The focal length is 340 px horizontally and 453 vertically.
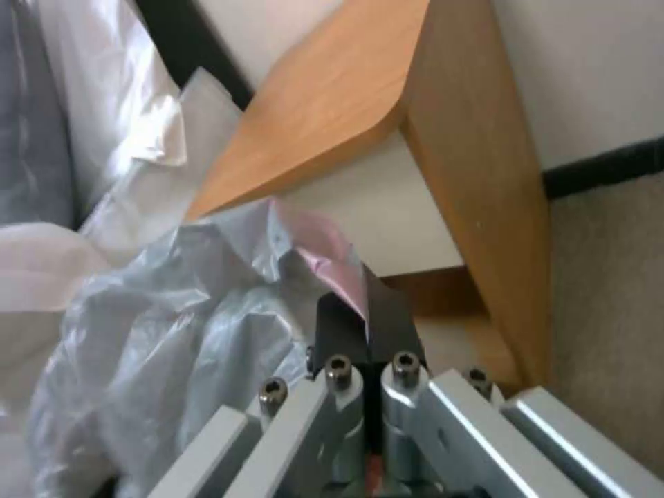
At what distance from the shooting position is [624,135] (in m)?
0.539

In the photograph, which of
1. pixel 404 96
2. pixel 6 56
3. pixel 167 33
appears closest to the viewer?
pixel 404 96

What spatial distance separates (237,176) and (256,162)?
0.136 ft

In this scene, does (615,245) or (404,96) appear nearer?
(404,96)

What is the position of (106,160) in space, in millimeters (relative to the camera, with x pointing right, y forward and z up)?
(-404, 591, 120)

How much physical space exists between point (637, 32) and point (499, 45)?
173 millimetres

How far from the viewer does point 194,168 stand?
23.63 inches

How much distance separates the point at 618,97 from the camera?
0.508 metres

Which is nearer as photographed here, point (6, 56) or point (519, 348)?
point (519, 348)

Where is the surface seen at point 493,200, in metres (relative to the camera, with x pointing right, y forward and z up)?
(0.191, 0.400, 0.045)

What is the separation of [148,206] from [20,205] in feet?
0.564

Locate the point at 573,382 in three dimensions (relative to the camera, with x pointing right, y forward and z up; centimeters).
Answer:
(35.3, 48.8, -14.6)

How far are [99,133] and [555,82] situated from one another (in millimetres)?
768

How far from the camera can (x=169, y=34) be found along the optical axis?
25.24 inches

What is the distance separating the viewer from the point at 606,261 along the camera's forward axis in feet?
1.773

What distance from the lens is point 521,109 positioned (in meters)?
0.561

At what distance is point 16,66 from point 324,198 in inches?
20.11

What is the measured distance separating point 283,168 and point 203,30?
47.7 cm

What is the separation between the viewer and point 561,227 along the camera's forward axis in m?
0.614

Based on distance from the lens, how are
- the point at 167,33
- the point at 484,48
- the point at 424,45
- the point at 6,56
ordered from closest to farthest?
the point at 424,45 → the point at 484,48 → the point at 6,56 → the point at 167,33

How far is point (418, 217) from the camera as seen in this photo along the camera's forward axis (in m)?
0.331

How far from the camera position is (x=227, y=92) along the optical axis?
27.95 inches

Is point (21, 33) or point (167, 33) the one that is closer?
point (21, 33)
